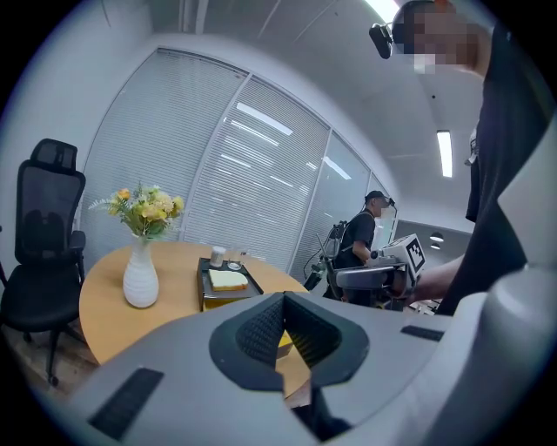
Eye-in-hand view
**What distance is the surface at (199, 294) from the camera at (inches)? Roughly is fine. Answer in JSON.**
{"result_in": 14}

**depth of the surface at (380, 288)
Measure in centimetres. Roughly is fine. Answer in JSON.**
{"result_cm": 17}

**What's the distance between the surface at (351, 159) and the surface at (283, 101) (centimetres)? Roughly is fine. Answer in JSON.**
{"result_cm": 120}

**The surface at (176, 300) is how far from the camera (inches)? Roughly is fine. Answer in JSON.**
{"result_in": 12}

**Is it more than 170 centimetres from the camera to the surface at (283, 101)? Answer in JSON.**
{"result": false}

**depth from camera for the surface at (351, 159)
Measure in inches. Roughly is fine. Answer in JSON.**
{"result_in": 65}

